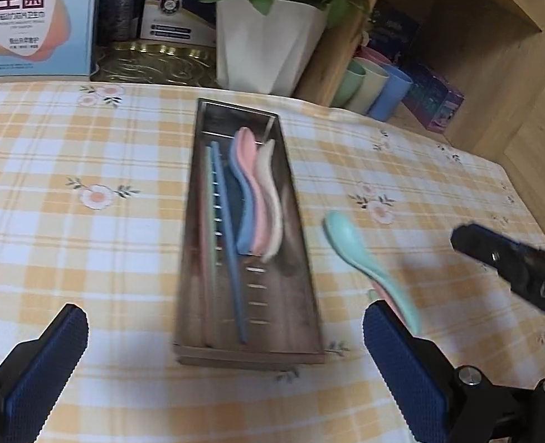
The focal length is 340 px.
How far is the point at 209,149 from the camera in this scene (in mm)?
358

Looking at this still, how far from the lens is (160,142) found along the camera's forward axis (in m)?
0.351

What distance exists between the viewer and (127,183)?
0.298m

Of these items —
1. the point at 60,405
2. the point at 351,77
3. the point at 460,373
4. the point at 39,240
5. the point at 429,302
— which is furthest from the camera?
the point at 351,77

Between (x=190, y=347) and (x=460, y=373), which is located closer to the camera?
(x=460, y=373)

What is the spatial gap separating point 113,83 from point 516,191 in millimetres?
856

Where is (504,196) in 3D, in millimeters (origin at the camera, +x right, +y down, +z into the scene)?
(499, -47, 611)

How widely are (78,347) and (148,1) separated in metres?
0.655

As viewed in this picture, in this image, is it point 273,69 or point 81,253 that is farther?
point 273,69

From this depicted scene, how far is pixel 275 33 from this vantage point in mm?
395

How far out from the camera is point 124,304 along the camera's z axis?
8.79 inches

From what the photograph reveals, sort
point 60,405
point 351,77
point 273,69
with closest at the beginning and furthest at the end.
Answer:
point 60,405, point 273,69, point 351,77

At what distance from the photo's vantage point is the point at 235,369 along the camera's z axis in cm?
22.2

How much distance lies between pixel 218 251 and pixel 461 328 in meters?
0.272

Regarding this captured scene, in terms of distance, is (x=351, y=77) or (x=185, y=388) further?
(x=351, y=77)

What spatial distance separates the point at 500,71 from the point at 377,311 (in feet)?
2.450

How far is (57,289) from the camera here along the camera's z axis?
209mm

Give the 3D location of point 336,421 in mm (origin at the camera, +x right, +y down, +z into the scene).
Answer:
(51, 145, 218)

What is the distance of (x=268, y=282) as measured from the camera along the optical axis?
0.280 meters

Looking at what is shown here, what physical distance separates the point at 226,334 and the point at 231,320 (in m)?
0.012

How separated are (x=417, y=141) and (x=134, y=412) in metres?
0.609

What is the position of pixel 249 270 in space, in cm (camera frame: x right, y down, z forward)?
(-1.8, 4.1, 28.2)

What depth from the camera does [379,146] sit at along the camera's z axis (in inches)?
20.28
